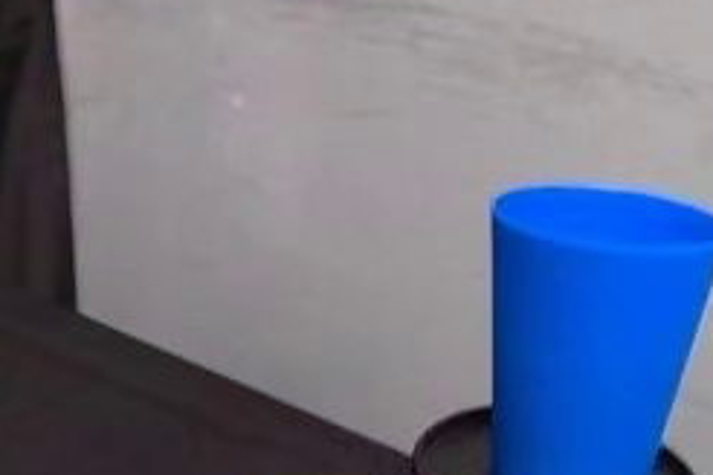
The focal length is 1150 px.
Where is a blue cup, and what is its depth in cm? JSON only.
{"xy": [607, 270], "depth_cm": 28.3}
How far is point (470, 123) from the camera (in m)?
0.790
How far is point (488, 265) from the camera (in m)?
0.811
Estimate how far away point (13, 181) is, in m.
1.059
